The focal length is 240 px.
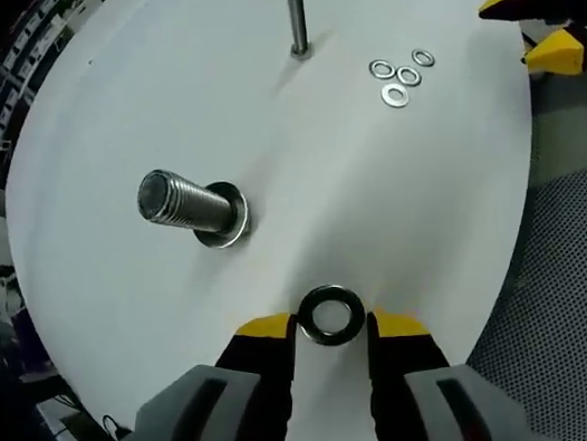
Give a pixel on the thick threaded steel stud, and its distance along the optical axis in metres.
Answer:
(183, 203), 0.081 metres

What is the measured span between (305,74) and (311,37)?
1.71 inches

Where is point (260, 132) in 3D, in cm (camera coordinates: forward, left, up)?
(14.2, 2.2, 5.5)

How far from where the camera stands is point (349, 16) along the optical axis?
0.145m

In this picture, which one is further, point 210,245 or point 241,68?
point 241,68

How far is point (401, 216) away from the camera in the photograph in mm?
124

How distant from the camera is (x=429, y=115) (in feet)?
0.416

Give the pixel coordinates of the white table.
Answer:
[404,218]

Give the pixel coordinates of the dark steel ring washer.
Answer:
[330,313]

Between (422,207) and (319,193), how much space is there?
0.200ft

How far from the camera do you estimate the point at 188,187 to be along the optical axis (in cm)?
8.4

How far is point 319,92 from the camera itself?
0.139 meters

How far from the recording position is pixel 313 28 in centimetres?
14.7

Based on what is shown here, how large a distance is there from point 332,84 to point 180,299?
176 millimetres

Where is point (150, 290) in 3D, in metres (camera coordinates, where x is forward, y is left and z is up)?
(0.144, 0.106, -0.051)

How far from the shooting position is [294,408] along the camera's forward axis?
0.122 meters

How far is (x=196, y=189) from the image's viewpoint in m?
0.093

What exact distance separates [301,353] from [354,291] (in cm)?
4.9
